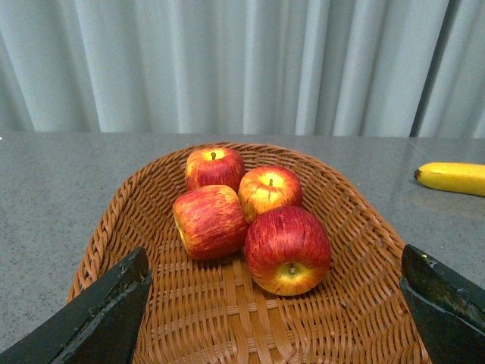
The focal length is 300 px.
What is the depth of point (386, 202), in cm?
40.8
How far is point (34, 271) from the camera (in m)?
0.292
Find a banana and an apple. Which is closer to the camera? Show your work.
Banana: at (445, 176), depth ≈ 41.8 cm
Apple: at (286, 246), depth ≈ 22.1 cm
Depths: 22.1 < 41.8
Answer: apple
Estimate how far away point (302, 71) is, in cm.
57.8
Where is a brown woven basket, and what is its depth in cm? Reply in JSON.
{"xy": [208, 315], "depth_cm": 24.0}
